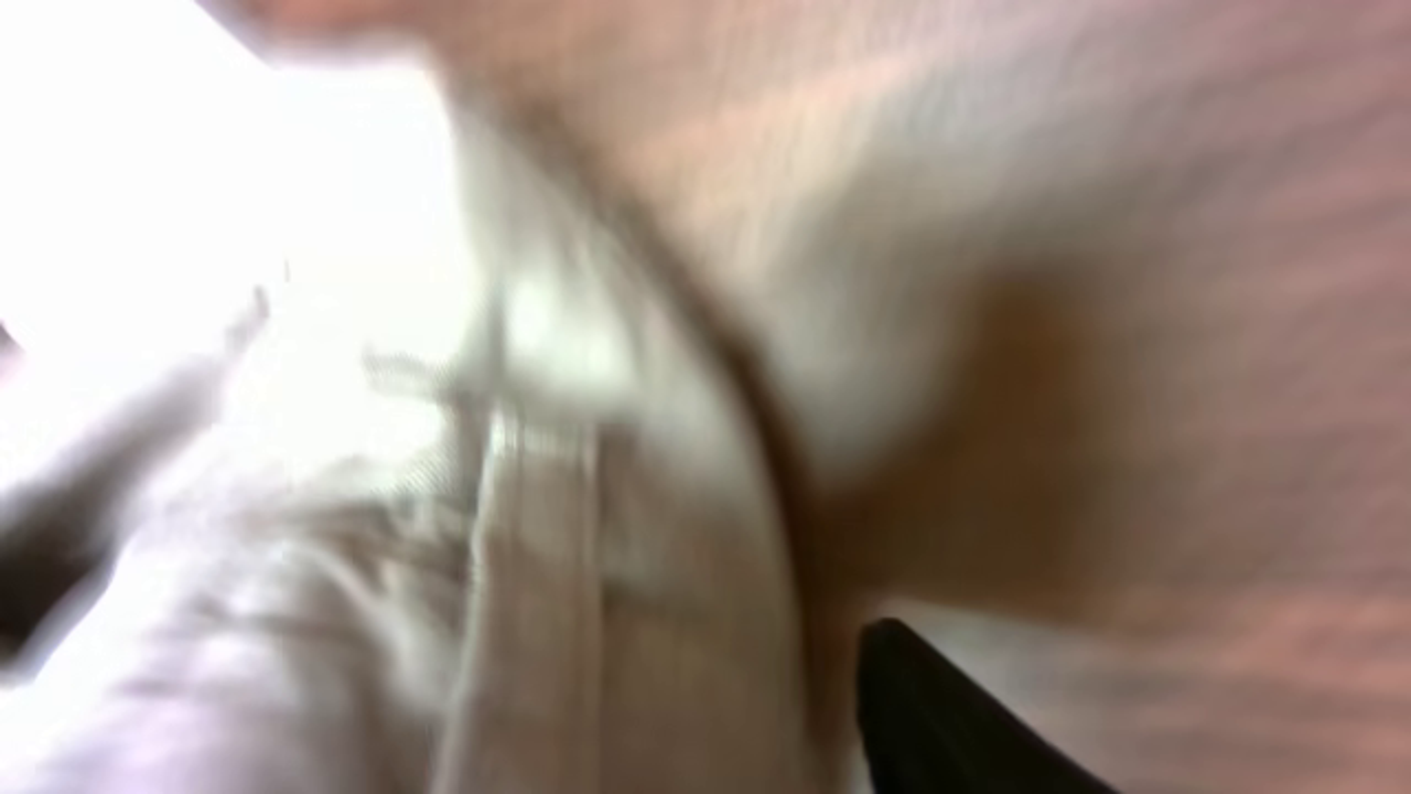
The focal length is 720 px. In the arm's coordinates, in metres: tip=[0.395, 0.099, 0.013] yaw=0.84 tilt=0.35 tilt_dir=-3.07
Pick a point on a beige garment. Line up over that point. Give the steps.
Beige garment: pixel (545, 651)
Going straight down, the gripper lands at: (732, 586)
Gap right in the image ≈ -0.022 m
Gap up in the image ≈ -0.004 m
Image right, in the arm's axes = (cos(yaw), sin(yaw)) = (cos(0.84), sin(0.84)) = (0.667, 0.745)
Image up, in the arm's axes = (-sin(yaw), cos(yaw)) = (-0.745, 0.667)
Move = gap right × image right + gap up × image up = -0.022 × (0.667, 0.745) + (-0.004) × (-0.745, 0.667) = (-0.012, -0.019) m
Goal = tip + move = (0.395, 0.099) + (-0.012, -0.019) = (0.383, 0.080) m
Length of the move = √((-0.012)² + (-0.019)²) = 0.022 m
Lined up already (within 0.02 m)? 0.022 ≥ 0.02, so no
